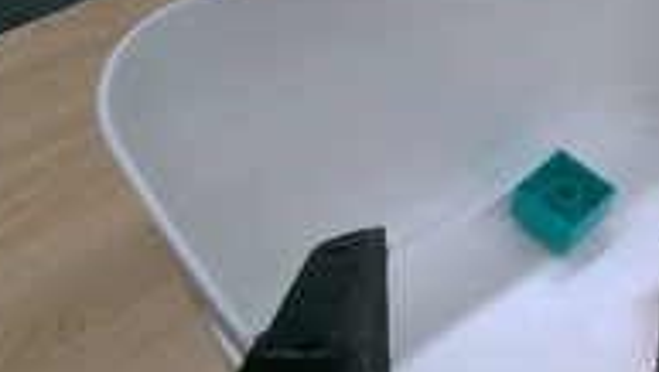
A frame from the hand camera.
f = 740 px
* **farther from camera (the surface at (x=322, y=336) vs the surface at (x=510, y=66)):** The surface at (x=510, y=66).
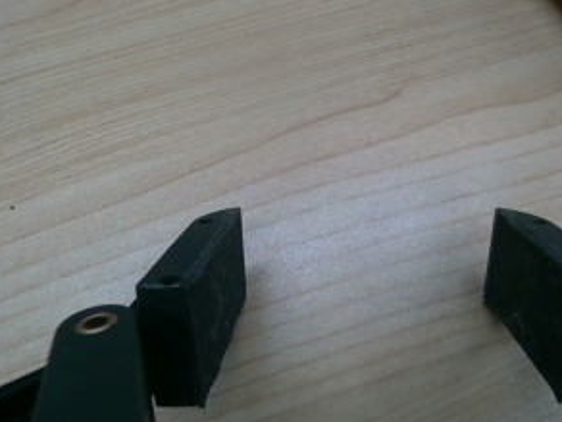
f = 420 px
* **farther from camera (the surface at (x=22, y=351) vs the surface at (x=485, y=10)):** The surface at (x=485, y=10).
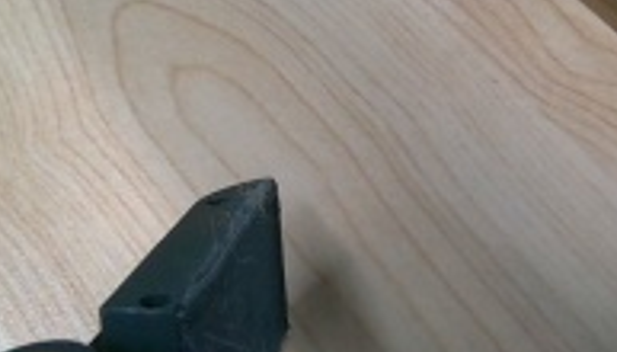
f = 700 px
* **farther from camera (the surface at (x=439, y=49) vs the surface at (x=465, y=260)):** The surface at (x=439, y=49).
